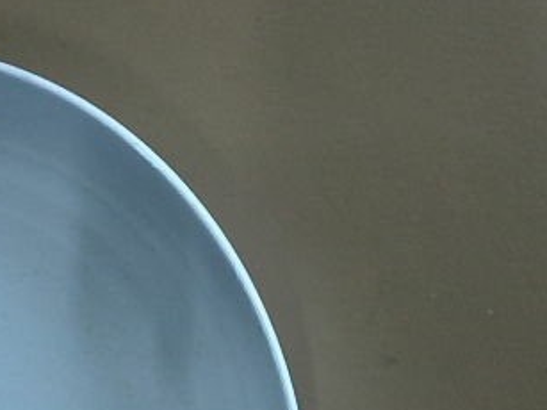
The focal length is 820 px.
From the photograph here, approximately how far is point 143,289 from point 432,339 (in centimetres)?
7.7

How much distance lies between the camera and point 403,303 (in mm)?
219

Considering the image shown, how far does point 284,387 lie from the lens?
0.656ft

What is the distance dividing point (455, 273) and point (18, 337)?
0.392ft

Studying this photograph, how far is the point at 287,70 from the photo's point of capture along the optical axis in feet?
0.731

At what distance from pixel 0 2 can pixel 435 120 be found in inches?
5.06

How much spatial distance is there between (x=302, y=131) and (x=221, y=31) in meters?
0.036

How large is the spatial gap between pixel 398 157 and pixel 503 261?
3.8 cm

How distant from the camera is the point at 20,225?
228 millimetres

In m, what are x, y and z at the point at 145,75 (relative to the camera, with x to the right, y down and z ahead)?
(-0.036, -0.036, 0.229)

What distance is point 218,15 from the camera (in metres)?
0.226

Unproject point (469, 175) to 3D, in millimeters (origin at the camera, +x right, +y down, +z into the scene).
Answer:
(51, -8, 216)

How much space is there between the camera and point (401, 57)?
0.218 metres

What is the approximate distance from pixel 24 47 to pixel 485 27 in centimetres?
12.9

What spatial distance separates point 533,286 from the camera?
214mm

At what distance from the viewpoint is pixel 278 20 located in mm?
223

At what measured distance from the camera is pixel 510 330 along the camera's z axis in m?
0.215

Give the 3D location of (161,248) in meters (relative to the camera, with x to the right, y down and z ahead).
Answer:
(-0.029, 0.011, 0.215)
